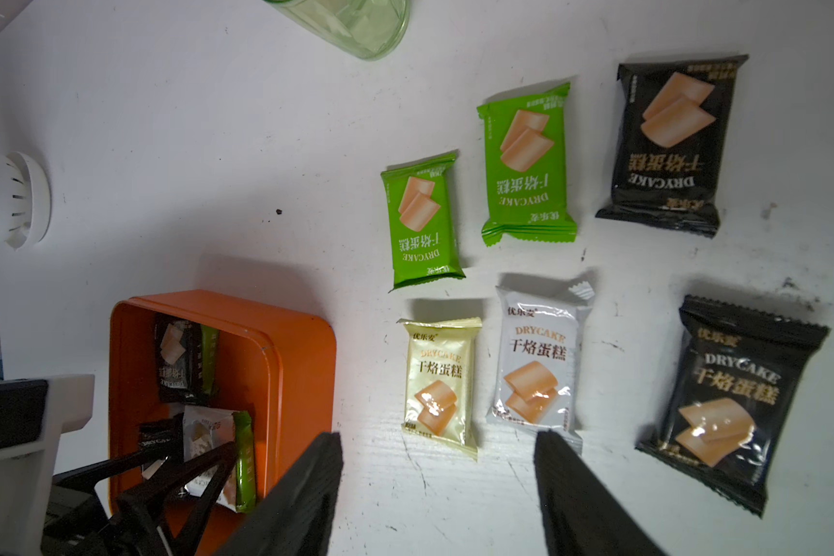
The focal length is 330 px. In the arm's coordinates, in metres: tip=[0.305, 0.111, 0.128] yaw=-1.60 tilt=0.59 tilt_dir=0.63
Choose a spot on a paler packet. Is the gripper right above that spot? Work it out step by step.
Paler packet: at (441, 353)
Where the gripper would land: (502, 355)
Error right in the picture ≈ -0.038 m
Error up in the picture ≈ -0.003 m
Picture right, in the arm's axes = (cos(yaw), sin(yaw)) = (cos(-1.60), sin(-1.60)) = (-0.029, -1.000)
Picture up, in the arm's axes = (-sin(yaw), cos(yaw)) = (1.000, -0.029)
Move = error right · picture right + error up · picture up = -0.038 · (-0.029, -1.000) + (-0.003) · (1.000, -0.029) = (-0.002, 0.038) m
Goal = tip + move = (0.305, 0.111) + (-0.002, 0.038) = (0.303, 0.149) m
Distance to move = √((-0.002)² + 0.038²) = 0.038 m
Lined up (within 0.02 m)? 0.038 ≥ 0.02, so no
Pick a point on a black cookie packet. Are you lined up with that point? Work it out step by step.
Black cookie packet: at (681, 94)
Where the gripper would land: (502, 355)
Error right in the picture ≈ 0.084 m
Error up in the picture ≈ 0.128 m
Picture right, in the arm's axes = (cos(yaw), sin(yaw)) = (cos(-1.60), sin(-1.60)) = (-0.029, -1.000)
Picture up, in the arm's axes = (-sin(yaw), cos(yaw)) = (1.000, -0.029)
Move = error right · picture right + error up · picture up = 0.084 · (-0.029, -1.000) + 0.128 · (1.000, -0.029) = (0.126, -0.088) m
Goal = tip + move = (0.305, 0.111) + (0.126, -0.088) = (0.431, 0.023) m
Distance to move = √(0.126² + (-0.088)²) = 0.154 m
Lined up (within 0.02 m)? 0.154 ≥ 0.02, so no
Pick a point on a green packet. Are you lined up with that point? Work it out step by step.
Green packet: at (526, 135)
Where the gripper would land: (502, 355)
Error right in the picture ≈ 0.013 m
Error up in the picture ≈ 0.118 m
Picture right, in the arm's axes = (cos(yaw), sin(yaw)) = (cos(-1.60), sin(-1.60)) = (-0.029, -1.000)
Picture up, in the arm's axes = (-sin(yaw), cos(yaw)) = (1.000, -0.029)
Move = error right · picture right + error up · picture up = 0.013 · (-0.029, -1.000) + 0.118 · (1.000, -0.029) = (0.118, -0.016) m
Goal = tip + move = (0.305, 0.111) + (0.118, -0.016) = (0.423, 0.095) m
Distance to move = √(0.118² + (-0.016)²) = 0.119 m
Lined up (within 0.02 m)? 0.119 ≥ 0.02, so no
